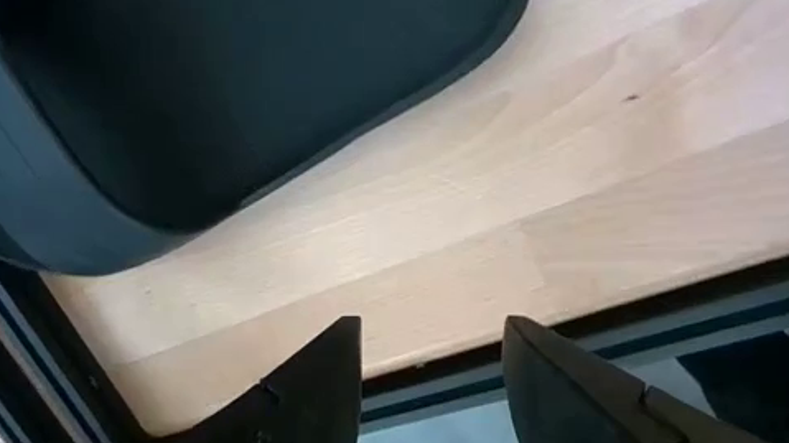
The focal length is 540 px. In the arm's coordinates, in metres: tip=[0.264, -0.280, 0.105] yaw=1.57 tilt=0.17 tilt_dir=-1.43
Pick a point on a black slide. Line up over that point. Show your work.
Black slide: pixel (157, 74)
Where the gripper would land: (443, 188)
Error right in the picture ≈ -0.097 m
Error up in the picture ≈ 0.046 m
Picture right, in the arm's axes = (cos(yaw), sin(yaw)) = (cos(1.57), sin(1.57)) = (0.001, 1.000)
Picture up, in the arm's axes = (-sin(yaw), cos(yaw)) = (-1.000, 0.001)
Move = error right × picture right + error up × picture up = -0.097 × (0.001, 1.000) + 0.046 × (-1.000, 0.001) = (-0.046, -0.097) m
Target = tip + move = (0.264, -0.280) + (-0.046, -0.097) = (0.218, -0.377) m
Length of the move = √((-0.046)² + (-0.097)²) = 0.107 m
Lined up before moving (within 0.02 m)? 0.107 ≥ 0.02, so no
